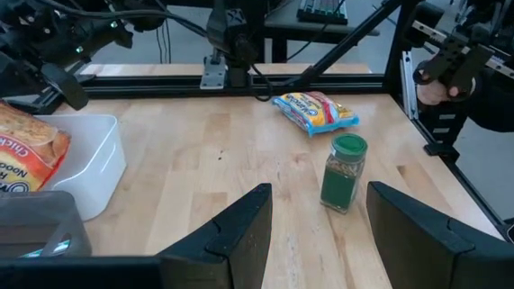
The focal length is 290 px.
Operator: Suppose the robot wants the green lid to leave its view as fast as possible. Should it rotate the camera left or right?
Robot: left
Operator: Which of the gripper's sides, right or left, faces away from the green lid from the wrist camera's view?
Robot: left
